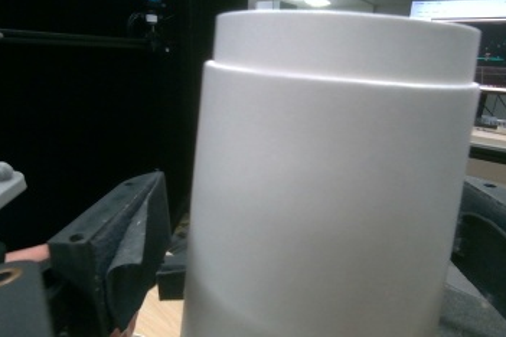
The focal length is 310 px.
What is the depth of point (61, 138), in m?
1.236
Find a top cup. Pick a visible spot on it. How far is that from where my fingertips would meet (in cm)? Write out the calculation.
Where the fingertips would meet: pixel (298, 182), depth ≈ 11.2 cm
Top cup: pixel (346, 49), depth ≈ 5.7 cm
Ahead = object depth - fingertip depth = 5.7 - 11.2 = -5.5 cm
Right of the fingertips ≈ 0.4 cm
Down from the fingertips ≈ -2.7 cm
Distance = √(ahead² + right² + down²) = √((-5.5)² + 0.4² + (-2.7)²) = 6.1 cm
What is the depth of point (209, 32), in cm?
151.7
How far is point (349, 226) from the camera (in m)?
0.061
